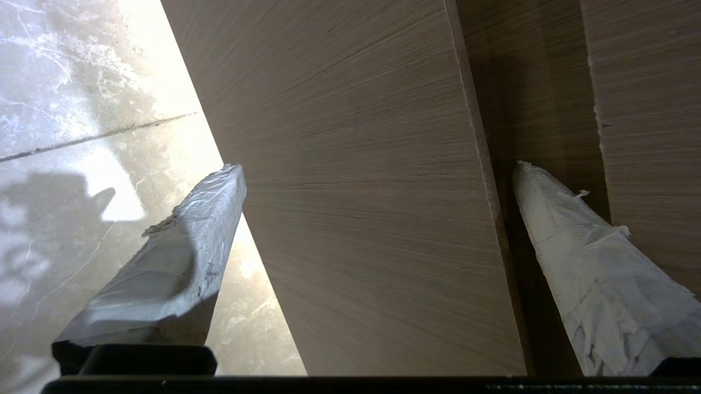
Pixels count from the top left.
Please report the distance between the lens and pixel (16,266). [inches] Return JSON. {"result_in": 16.1}
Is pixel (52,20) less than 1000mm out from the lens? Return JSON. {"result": true}
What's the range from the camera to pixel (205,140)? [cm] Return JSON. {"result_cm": 55.6}
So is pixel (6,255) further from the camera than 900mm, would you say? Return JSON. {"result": false}
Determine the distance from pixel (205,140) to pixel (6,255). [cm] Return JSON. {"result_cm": 27.7}
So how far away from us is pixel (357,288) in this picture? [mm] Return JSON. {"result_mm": 205}
